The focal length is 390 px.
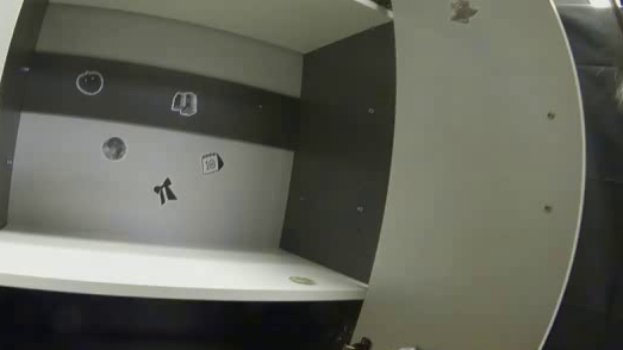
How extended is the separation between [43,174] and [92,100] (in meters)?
0.07

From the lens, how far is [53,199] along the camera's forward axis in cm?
20.1

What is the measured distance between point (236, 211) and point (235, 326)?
3.94 inches

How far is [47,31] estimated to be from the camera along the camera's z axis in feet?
0.67

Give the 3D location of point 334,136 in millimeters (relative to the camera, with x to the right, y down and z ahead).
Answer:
(17, -30, 268)

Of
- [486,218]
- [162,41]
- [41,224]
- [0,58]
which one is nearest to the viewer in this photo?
[0,58]

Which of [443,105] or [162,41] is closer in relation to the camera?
[443,105]

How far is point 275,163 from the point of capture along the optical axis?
11.62 inches

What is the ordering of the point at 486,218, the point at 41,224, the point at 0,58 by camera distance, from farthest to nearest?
1. the point at 41,224
2. the point at 486,218
3. the point at 0,58

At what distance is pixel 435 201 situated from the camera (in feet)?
0.60

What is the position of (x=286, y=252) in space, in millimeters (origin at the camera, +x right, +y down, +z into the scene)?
(-17, 65, 278)

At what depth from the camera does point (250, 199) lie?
0.28 metres

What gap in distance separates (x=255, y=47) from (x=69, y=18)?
145 millimetres

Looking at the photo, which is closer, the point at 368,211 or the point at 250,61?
the point at 368,211

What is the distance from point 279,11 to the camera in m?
0.24

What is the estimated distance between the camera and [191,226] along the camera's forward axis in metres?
0.25

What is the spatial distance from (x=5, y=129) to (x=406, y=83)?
225mm

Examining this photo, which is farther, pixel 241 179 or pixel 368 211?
pixel 241 179

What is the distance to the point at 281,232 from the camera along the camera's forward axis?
0.30m

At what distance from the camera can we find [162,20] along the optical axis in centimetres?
25.3

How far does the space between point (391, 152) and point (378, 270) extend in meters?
0.07

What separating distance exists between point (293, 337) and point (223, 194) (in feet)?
0.41

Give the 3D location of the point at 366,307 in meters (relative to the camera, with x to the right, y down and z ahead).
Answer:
(0.033, 0.077, 0.193)
